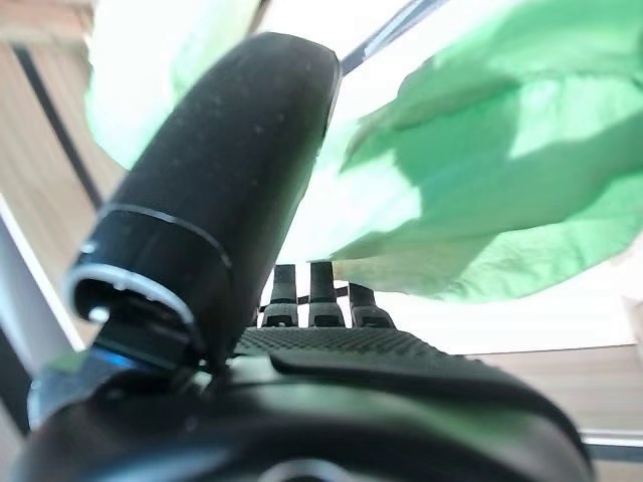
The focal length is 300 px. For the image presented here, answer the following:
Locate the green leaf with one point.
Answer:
(483, 181)

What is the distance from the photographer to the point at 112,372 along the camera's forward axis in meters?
0.046
